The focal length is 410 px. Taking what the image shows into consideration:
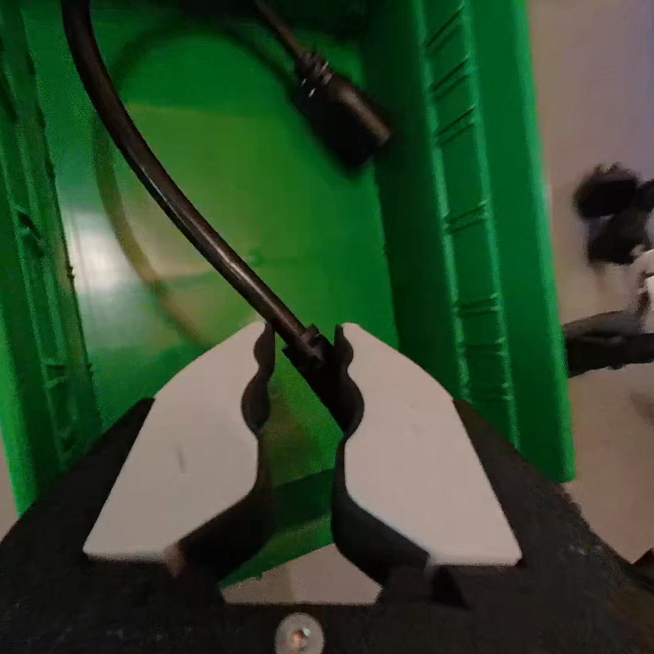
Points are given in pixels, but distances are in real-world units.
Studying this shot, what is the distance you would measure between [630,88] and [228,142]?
42.2 cm

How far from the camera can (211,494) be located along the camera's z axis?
0.067 meters

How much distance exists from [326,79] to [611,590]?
23.4 cm

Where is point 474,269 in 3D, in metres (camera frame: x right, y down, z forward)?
(0.075, -0.028, 0.219)

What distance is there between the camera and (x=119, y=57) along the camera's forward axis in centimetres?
20.6

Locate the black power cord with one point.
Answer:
(154, 182)

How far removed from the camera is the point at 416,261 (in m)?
0.248

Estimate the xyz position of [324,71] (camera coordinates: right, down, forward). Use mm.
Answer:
(-3, -128, 220)

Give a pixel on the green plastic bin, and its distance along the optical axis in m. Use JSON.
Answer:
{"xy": [473, 244], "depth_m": 0.217}

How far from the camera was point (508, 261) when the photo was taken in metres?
0.204

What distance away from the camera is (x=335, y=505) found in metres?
0.072

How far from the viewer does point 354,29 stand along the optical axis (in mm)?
256

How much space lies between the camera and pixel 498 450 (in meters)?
0.081

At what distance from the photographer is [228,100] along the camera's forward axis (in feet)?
0.757
